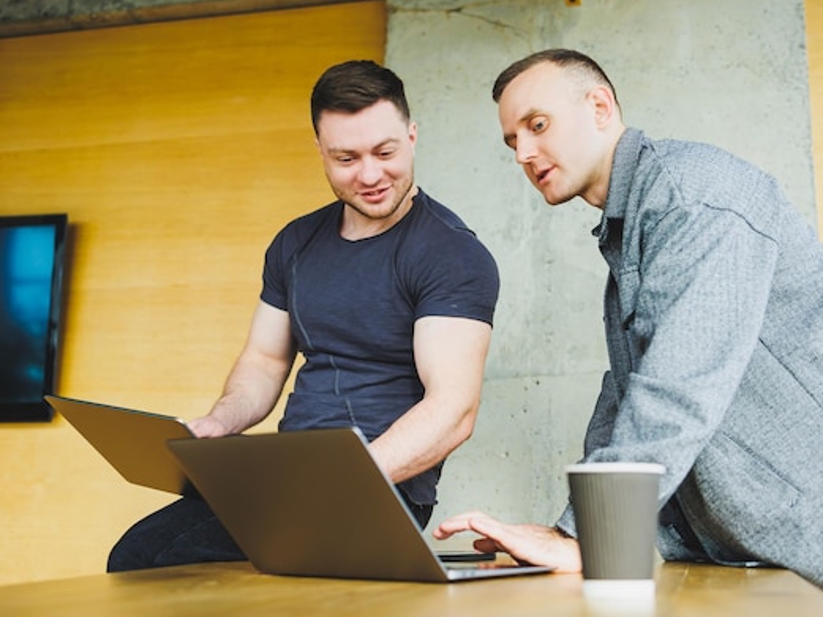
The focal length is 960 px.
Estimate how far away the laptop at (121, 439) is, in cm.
142.0
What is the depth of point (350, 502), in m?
0.947
